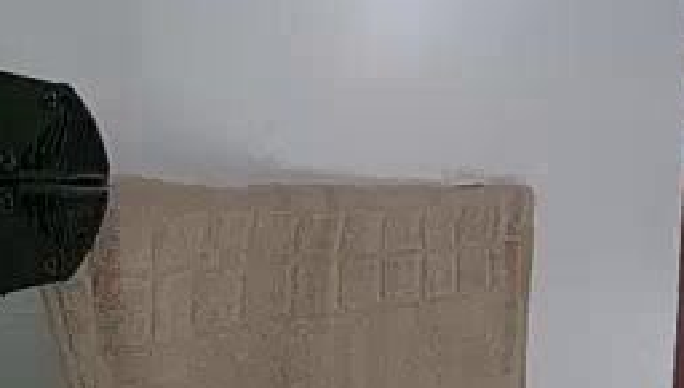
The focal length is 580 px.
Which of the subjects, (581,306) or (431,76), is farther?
(581,306)

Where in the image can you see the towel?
(337, 359)

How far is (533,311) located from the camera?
0.430 m

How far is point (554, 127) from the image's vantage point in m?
0.431

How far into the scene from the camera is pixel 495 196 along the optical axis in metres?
0.402

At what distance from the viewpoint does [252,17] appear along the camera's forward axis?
1.013 feet

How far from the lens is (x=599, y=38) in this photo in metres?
0.451

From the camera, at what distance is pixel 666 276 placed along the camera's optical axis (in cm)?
51.3

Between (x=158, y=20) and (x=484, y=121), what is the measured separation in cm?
22.3

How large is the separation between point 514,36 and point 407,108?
0.343 ft

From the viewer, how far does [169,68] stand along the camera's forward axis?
0.285 m

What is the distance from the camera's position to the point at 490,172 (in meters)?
0.404

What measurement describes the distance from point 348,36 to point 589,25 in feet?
0.697

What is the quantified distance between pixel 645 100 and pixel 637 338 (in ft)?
0.643

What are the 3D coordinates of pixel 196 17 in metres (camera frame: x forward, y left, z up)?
(0.291, 0.075, 0.091)

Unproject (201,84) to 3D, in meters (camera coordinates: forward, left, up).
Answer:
(0.294, 0.073, 0.057)

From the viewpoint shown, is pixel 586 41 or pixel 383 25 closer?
pixel 383 25
